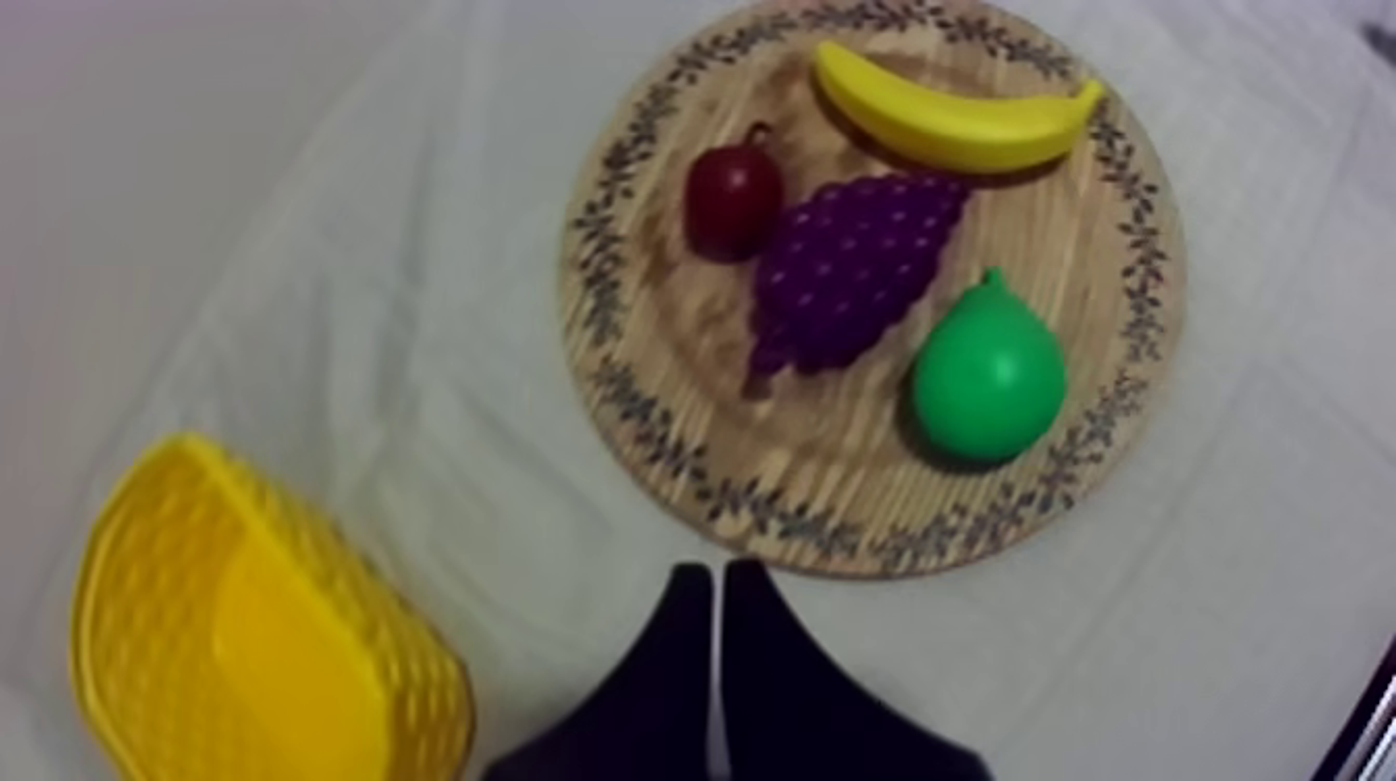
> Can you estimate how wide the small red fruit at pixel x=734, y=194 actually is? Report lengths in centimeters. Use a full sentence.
A grasp on the small red fruit at pixel x=734, y=194 requires a jaw opening of about 4.7 centimeters.
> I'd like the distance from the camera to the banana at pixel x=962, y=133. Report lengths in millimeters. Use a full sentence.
The camera sees the banana at pixel x=962, y=133 at a depth of 372 millimeters.
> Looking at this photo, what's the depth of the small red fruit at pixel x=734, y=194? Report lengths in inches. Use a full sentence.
The depth of the small red fruit at pixel x=734, y=194 is 15.1 inches.
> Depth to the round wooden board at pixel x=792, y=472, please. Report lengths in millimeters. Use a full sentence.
The z-distance from the camera to the round wooden board at pixel x=792, y=472 is 387 millimeters.
